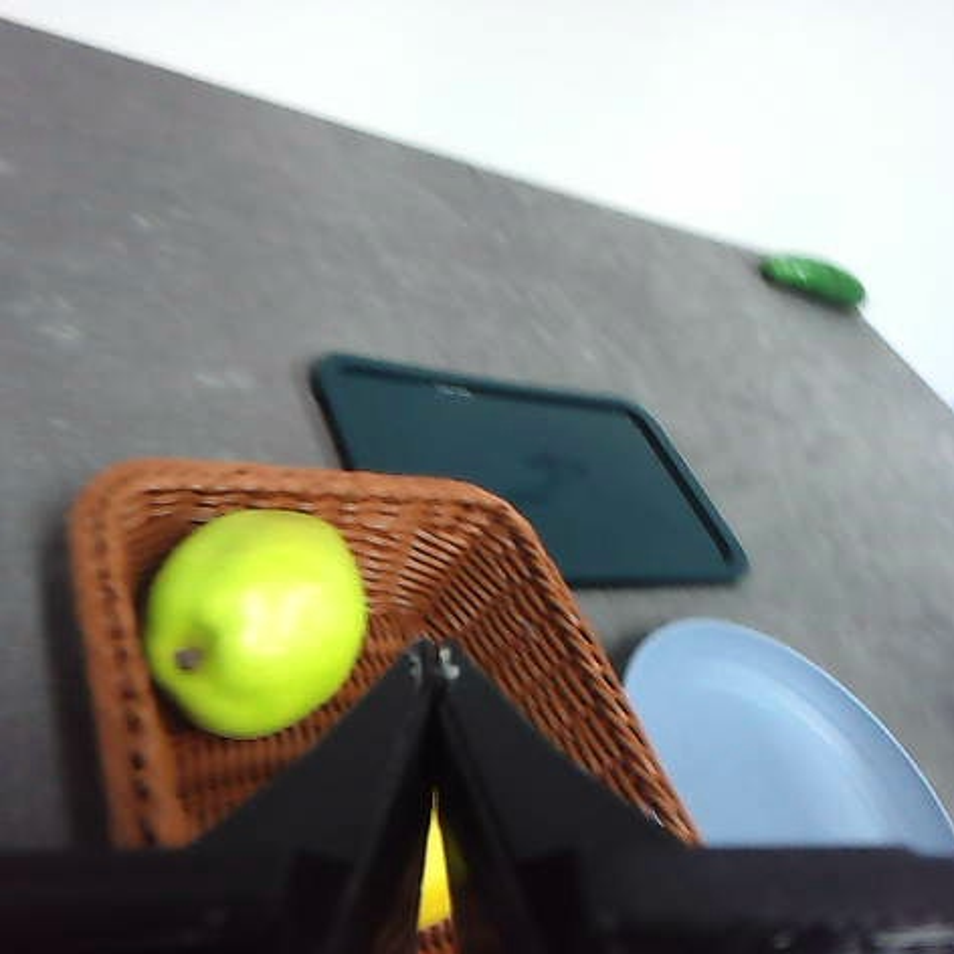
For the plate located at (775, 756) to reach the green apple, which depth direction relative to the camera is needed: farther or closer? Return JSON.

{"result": "closer"}

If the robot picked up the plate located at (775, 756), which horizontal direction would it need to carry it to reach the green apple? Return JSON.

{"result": "left"}

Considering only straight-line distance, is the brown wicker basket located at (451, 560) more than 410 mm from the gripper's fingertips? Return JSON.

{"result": false}

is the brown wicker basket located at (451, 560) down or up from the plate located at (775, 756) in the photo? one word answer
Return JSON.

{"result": "up"}

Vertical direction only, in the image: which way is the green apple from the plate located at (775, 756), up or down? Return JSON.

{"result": "up"}

